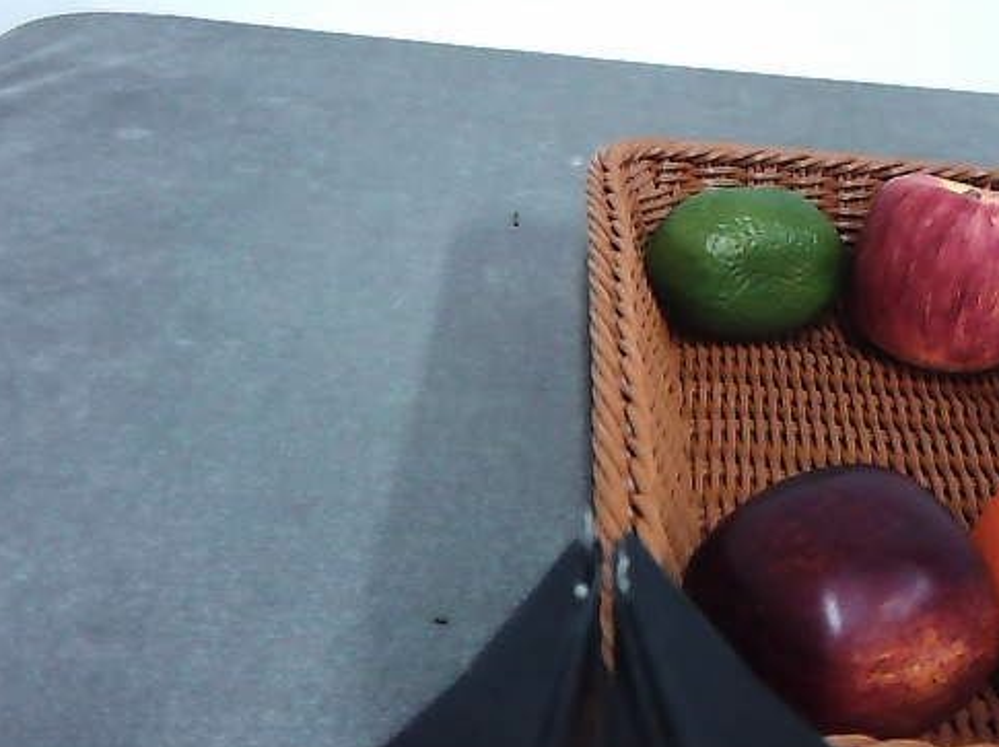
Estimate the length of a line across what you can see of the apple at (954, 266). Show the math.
Actual size ≈ 6.7 cm
Endpoints: (934, 367), (971, 185)
Size in the image = √((971 − 934)² + (367 − 185)²) = 186 px
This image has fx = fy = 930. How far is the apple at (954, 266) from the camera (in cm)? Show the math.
Depth = focal length × actual size ÷ size in the image = 930 × 6.7 ÷ 186 = 33.5 cm
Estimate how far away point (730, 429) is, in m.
0.322
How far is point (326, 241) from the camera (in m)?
0.428
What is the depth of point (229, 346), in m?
0.352
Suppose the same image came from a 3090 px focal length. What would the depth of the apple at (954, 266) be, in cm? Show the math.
Depth = focal length × actual size ÷ size in the image = 3090 × 6.7 ÷ 186 = 111.3 cm
